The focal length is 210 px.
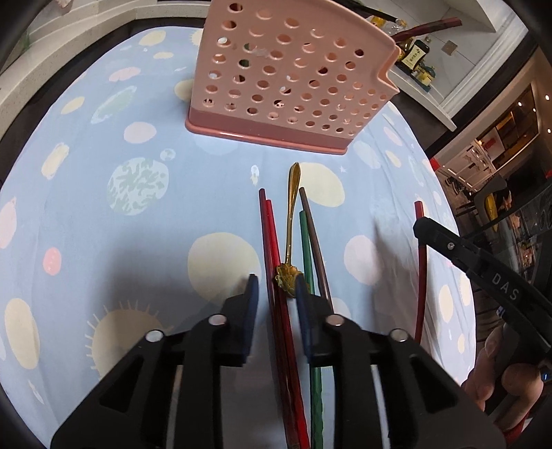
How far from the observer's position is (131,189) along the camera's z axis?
0.420 ft

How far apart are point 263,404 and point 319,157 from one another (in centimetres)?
22.8

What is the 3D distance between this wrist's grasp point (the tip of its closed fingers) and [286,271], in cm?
1.0

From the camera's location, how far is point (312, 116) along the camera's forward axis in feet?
0.57

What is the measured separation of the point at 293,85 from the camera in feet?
0.46

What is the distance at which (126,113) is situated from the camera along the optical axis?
149 mm

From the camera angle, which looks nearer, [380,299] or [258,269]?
[258,269]

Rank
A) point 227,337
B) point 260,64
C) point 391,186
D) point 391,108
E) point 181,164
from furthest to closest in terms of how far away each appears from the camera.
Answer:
point 391,108, point 391,186, point 181,164, point 260,64, point 227,337

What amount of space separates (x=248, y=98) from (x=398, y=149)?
293 millimetres

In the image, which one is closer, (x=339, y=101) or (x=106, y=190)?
(x=106, y=190)

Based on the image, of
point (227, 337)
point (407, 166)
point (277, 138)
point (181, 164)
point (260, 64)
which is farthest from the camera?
point (407, 166)

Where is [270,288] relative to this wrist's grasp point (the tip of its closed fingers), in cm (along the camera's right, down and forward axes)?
(-0.4, 0.8, 0.7)

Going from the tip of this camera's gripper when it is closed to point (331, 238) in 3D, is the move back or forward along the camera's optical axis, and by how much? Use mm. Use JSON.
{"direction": "forward", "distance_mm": 45}

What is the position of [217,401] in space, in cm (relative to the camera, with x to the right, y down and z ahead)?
(-1.7, 5.0, 4.2)

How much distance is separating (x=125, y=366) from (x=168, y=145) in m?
0.16

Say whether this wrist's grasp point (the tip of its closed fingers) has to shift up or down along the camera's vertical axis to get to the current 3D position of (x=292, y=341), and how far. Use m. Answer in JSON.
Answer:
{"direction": "down", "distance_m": 0.042}

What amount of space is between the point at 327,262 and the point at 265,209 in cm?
6.4

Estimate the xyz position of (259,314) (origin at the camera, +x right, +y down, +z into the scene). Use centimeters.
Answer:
(-1.1, 5.9, 12.8)

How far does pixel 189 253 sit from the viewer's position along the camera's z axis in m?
0.13

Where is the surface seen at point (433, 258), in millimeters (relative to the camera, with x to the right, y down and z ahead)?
(213, 47, 227)

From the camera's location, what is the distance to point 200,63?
11.7 cm

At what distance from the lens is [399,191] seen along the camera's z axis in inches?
9.92

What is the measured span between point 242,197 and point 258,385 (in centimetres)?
13.5

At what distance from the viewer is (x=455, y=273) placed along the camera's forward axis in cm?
24.4

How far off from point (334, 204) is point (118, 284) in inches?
7.34

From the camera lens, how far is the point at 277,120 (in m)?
0.17
